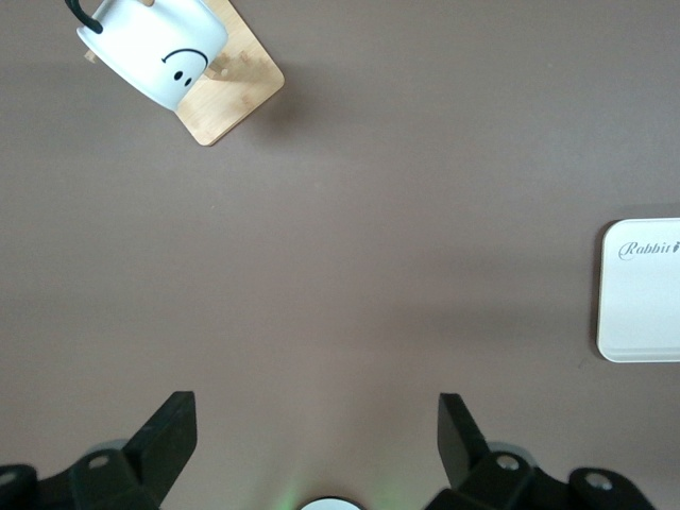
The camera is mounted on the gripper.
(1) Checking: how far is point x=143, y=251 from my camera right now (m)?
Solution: 0.65 m.
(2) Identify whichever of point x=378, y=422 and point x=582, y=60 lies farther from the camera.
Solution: Point x=378, y=422.
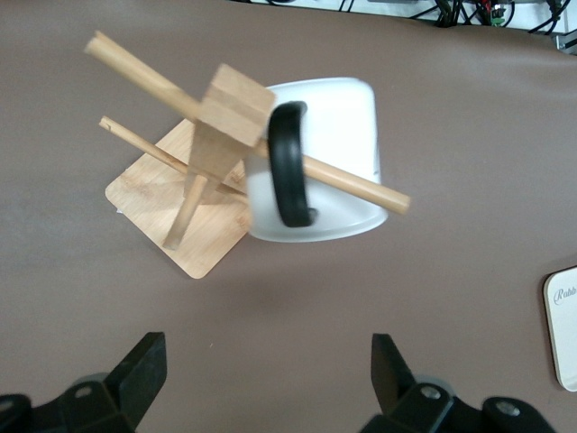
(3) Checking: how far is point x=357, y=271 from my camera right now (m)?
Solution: 0.53 m.
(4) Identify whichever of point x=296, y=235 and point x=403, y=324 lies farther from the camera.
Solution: Point x=403, y=324.
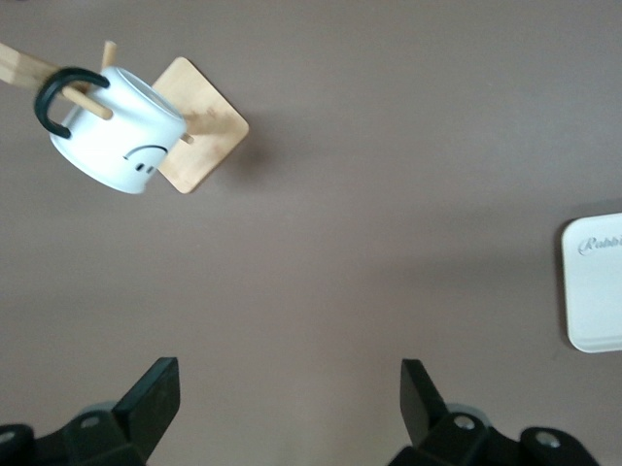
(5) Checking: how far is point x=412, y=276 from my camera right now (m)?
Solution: 0.62 m.
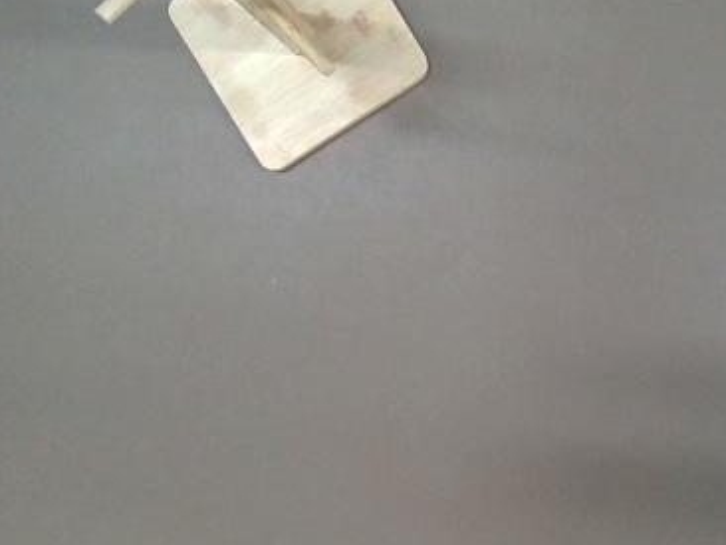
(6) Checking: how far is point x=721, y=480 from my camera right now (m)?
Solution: 0.61 m.
